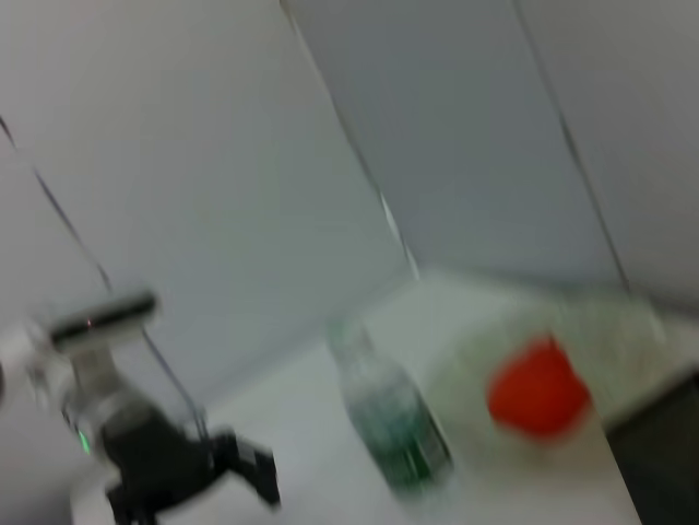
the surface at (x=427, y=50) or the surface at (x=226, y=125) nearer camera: The surface at (x=427, y=50)
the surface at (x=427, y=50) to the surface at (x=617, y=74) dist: 238 millimetres
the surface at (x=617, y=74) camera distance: 581 millimetres
